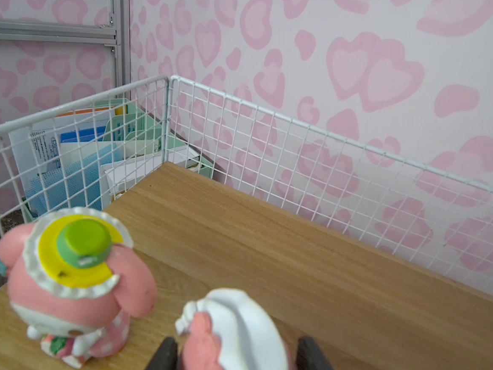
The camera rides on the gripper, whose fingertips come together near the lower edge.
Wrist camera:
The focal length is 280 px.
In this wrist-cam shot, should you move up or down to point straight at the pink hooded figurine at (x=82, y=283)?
up

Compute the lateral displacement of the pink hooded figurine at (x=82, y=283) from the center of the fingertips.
left by 4.9 centimetres

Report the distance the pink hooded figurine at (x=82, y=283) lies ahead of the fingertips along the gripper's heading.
around 0.5 centimetres

